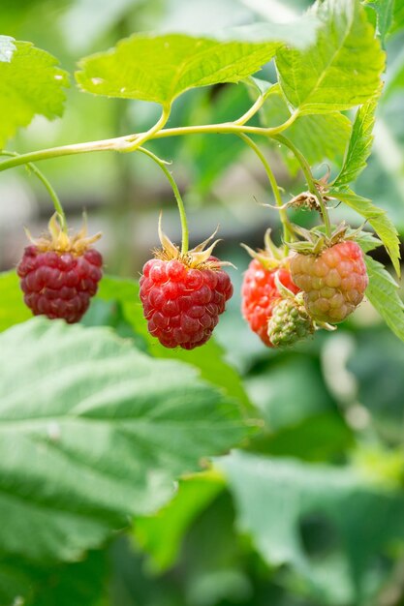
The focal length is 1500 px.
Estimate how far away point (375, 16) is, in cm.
33.3
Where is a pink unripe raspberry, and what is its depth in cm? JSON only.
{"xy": [263, 295], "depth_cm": 36.2}
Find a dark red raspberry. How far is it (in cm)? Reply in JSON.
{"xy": [183, 300], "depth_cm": 33.8}
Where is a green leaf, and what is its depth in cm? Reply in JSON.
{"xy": [182, 62], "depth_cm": 30.7}
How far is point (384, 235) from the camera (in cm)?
32.6
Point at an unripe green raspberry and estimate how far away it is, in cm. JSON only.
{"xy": [331, 281], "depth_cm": 32.1}
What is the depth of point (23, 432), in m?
0.280
